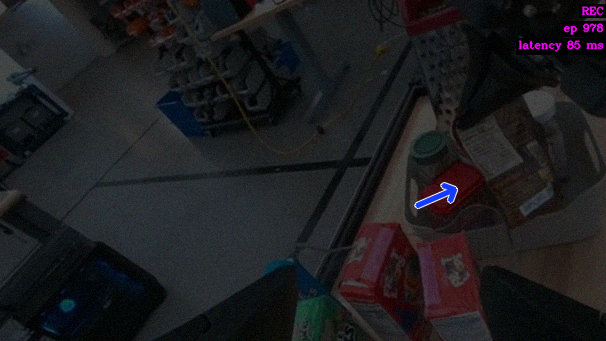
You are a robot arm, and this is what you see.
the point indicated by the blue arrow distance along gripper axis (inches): 12
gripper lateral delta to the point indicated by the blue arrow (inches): right 4
